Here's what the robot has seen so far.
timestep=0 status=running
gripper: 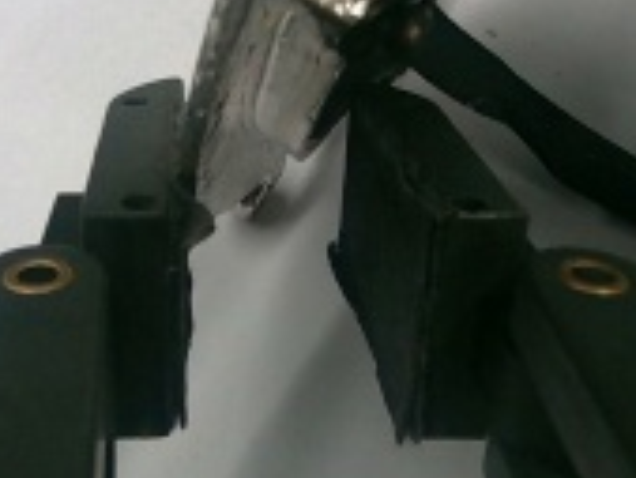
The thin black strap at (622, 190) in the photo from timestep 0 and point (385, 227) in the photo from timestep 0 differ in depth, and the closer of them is point (385, 227) in the photo from timestep 0.
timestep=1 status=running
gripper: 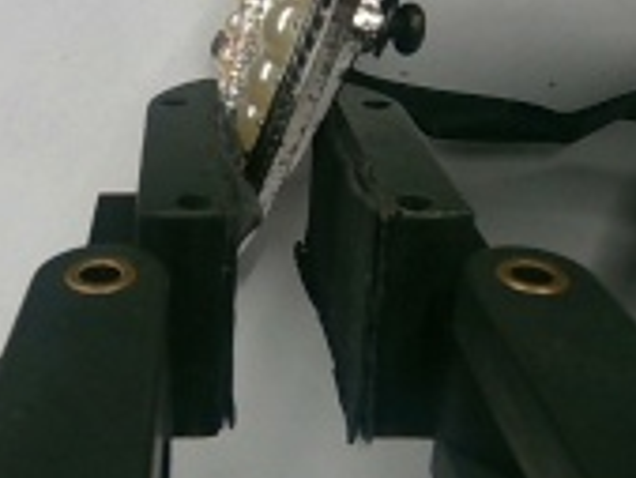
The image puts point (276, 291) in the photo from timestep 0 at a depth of 142 mm.
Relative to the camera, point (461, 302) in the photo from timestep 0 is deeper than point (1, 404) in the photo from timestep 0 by 26 mm.
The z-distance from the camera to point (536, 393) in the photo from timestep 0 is 82 mm.
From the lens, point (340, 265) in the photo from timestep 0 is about 138 mm away.
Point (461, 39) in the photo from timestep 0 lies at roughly 168 mm from the camera.
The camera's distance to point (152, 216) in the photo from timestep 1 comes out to 82 mm.
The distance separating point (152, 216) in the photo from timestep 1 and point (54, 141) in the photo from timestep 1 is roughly 121 mm.
